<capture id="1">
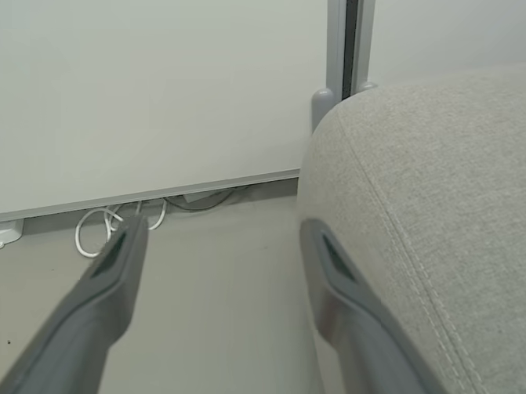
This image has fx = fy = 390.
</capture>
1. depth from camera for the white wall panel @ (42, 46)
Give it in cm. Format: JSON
{"answer_cm": 58.0}
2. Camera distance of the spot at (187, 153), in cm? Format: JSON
{"answer_cm": 73.0}
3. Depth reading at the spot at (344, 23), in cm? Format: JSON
{"answer_cm": 63.4}
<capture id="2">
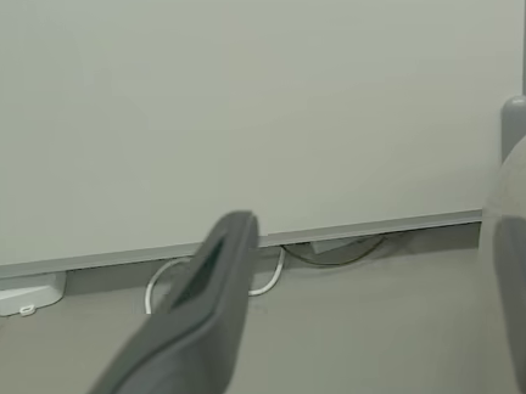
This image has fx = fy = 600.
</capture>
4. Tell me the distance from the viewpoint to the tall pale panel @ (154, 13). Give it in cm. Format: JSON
{"answer_cm": 69.2}
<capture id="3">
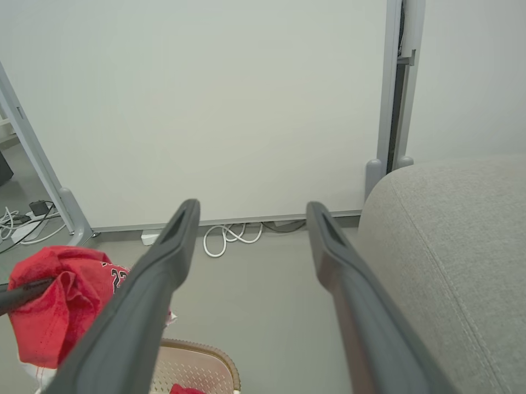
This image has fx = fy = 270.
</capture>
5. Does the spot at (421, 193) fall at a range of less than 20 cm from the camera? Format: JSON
{"answer": false}
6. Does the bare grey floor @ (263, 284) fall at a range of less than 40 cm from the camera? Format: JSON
{"answer": false}
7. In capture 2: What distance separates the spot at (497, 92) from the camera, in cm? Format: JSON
{"answer_cm": 68.6}
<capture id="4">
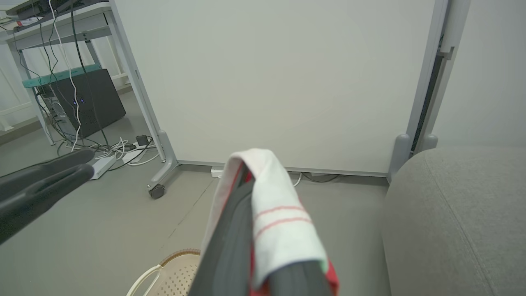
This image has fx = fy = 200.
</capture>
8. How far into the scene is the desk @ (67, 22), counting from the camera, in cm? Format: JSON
{"answer_cm": 82.1}
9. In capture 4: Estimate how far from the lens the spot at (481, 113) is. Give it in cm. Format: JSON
{"answer_cm": 55.1}
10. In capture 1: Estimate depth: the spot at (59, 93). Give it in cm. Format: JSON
{"answer_cm": 62.7}
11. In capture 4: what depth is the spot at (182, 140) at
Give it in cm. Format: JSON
{"answer_cm": 91.7}
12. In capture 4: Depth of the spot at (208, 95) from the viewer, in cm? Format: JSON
{"answer_cm": 76.1}
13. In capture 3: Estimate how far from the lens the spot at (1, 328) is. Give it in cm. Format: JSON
{"answer_cm": 68.4}
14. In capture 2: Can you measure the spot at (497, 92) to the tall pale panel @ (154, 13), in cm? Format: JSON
{"answer_cm": 40.6}
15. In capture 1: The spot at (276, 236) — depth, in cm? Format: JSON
{"answer_cm": 75.3}
